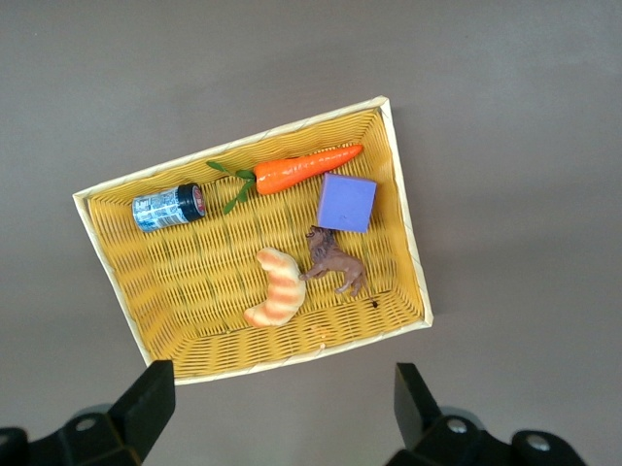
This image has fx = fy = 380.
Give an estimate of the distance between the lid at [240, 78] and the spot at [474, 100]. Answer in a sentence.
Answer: I can't tell, because I don't see any lid.
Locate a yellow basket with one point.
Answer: [107, 252]
